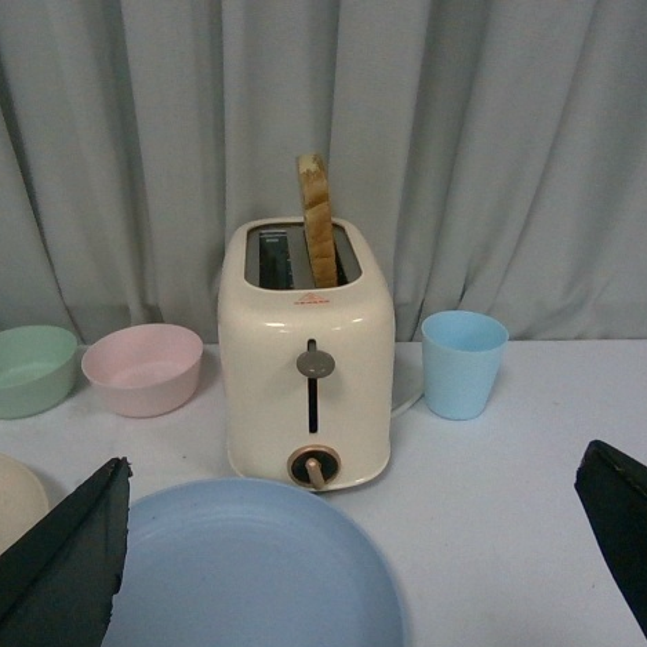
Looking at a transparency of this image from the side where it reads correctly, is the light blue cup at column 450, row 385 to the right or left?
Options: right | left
right
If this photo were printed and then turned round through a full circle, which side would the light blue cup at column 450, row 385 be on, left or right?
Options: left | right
right
